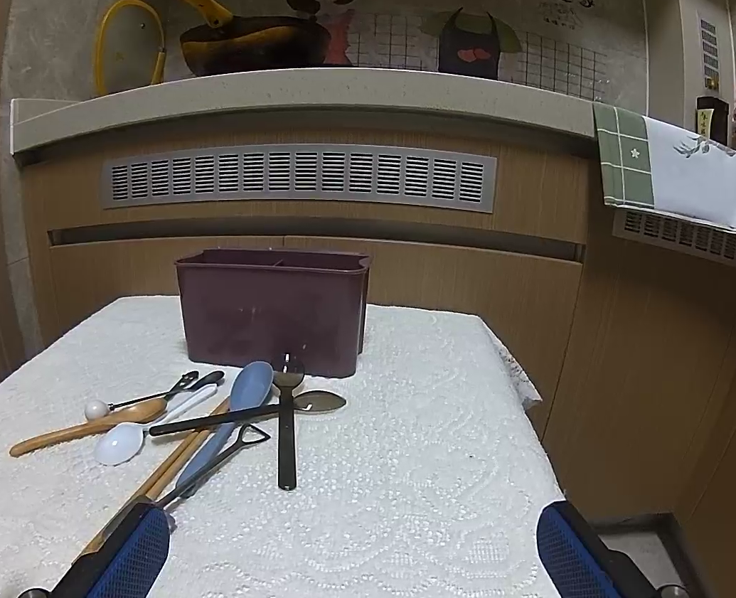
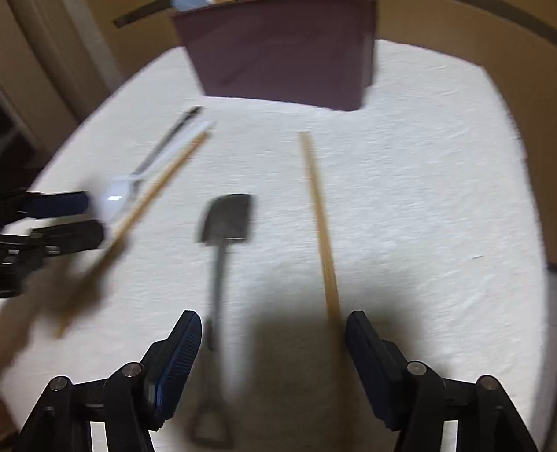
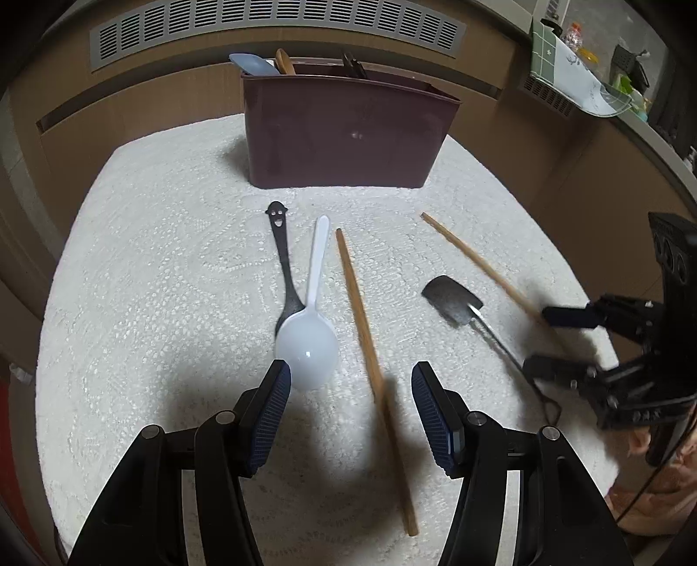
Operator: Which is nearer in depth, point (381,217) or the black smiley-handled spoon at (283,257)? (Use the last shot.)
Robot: black smiley-handled spoon at (283,257)
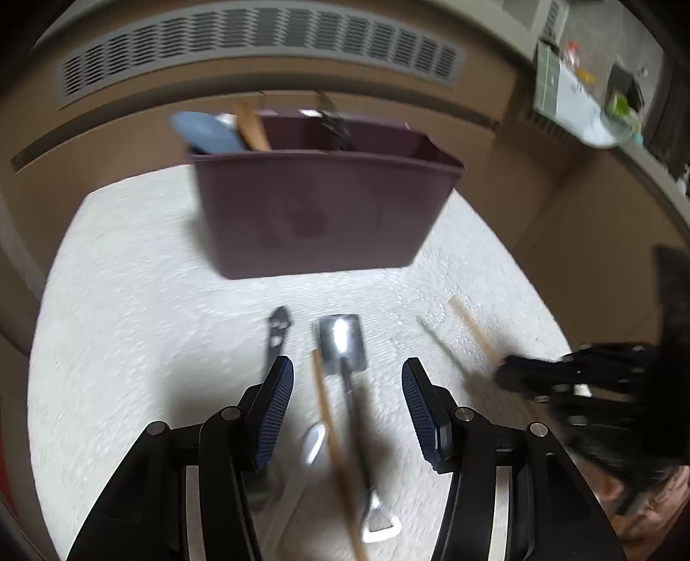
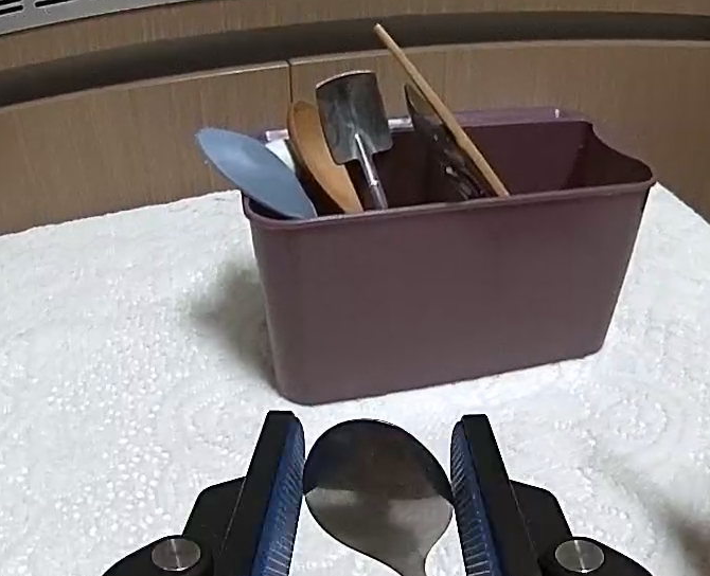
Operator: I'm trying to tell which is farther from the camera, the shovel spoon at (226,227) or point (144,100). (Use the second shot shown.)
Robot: point (144,100)
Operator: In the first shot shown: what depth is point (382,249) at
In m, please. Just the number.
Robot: 0.615
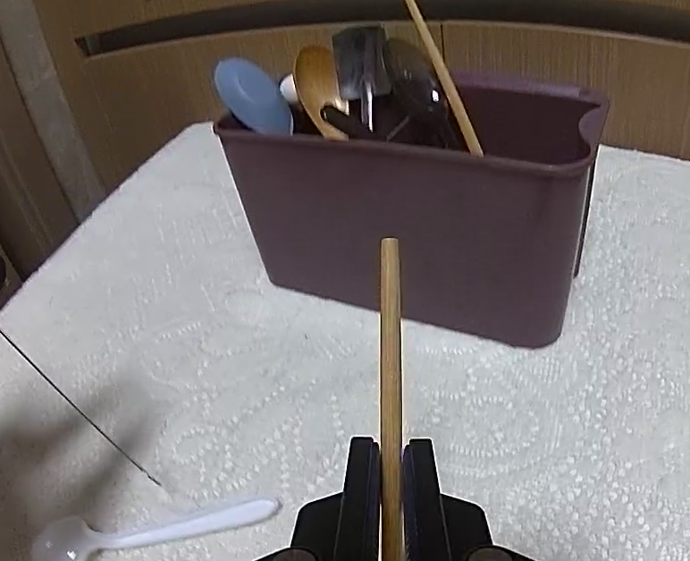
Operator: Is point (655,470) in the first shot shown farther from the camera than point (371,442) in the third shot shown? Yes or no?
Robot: Yes.
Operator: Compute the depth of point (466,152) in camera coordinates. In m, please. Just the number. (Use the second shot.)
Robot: 0.170
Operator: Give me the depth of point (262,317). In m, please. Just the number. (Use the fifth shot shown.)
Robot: 0.364
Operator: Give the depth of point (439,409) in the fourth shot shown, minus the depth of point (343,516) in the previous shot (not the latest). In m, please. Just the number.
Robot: -0.047
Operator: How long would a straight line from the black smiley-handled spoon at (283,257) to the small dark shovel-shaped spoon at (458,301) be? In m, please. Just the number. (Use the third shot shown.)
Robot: 0.126
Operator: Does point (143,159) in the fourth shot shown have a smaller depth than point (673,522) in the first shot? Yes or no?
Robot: Yes.
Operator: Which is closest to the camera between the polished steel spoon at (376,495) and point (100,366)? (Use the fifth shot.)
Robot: polished steel spoon at (376,495)
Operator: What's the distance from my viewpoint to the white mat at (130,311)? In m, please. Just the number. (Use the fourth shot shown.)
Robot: 0.155
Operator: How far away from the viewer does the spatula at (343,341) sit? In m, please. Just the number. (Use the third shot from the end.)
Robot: 0.171
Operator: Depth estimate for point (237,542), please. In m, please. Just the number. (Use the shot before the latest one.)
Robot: 0.082
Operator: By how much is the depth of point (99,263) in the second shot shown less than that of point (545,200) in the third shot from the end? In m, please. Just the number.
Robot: 0.468
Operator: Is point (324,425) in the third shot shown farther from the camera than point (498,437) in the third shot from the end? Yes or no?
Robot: Yes.
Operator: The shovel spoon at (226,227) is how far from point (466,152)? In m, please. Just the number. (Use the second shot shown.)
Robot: 0.189
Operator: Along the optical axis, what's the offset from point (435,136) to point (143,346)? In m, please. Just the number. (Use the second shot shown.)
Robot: -0.056
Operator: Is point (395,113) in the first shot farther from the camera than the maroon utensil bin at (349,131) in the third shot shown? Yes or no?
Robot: Yes.
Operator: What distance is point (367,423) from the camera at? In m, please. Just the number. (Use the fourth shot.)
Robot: 0.148
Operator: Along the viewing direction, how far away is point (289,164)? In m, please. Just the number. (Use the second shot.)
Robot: 0.185
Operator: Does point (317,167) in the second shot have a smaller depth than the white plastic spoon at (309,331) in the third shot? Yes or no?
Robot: No.
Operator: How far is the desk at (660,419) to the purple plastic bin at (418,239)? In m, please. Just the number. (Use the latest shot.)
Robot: 0.141
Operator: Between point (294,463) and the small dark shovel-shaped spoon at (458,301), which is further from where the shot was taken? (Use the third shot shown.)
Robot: small dark shovel-shaped spoon at (458,301)
